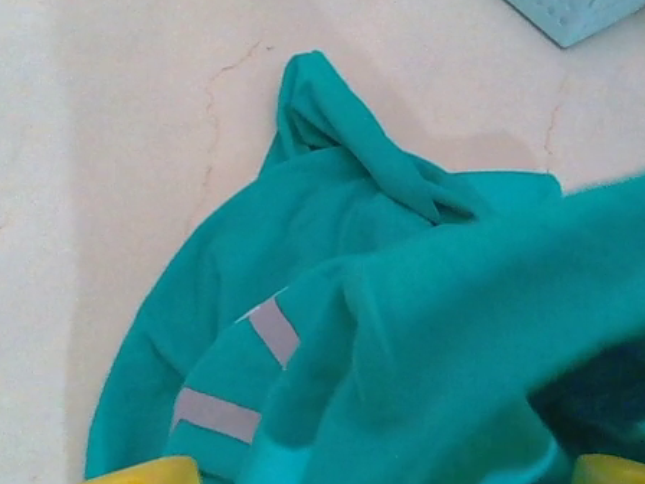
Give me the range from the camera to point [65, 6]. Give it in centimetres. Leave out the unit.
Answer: 44.6
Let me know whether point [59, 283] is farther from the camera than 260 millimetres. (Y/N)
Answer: Y
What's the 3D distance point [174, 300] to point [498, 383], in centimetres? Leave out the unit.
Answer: 26.5
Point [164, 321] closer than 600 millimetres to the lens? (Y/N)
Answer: Y
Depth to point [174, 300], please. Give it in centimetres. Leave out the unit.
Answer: 32.1
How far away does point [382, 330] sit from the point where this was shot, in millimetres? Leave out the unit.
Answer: 85
